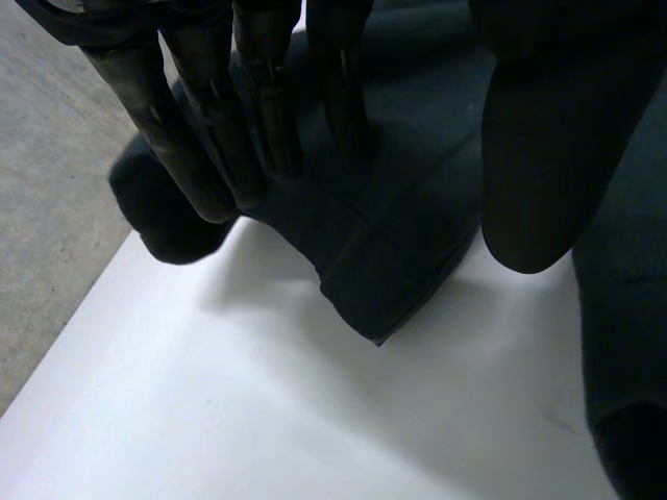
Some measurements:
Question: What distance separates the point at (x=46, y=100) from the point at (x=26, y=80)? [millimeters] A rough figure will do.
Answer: 24 millimetres

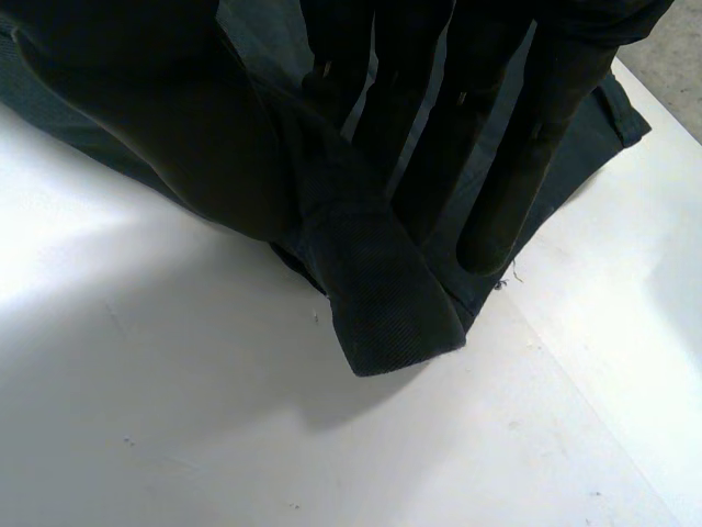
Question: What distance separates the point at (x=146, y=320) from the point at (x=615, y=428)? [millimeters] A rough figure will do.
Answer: 210 millimetres

